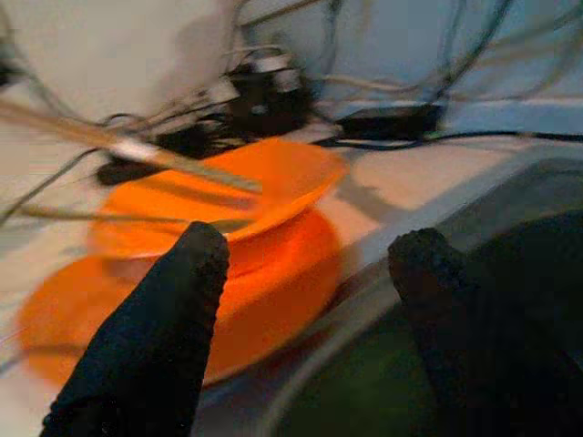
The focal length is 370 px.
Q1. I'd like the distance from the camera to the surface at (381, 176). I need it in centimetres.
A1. 38.5 cm

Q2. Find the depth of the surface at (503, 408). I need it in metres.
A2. 0.061 m

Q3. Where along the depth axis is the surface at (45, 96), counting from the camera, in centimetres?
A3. 63.9 cm

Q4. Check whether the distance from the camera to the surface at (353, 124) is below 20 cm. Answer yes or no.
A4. no

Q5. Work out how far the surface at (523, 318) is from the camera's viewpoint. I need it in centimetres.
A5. 6.7 cm

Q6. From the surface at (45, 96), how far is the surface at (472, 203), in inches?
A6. 27.4 in

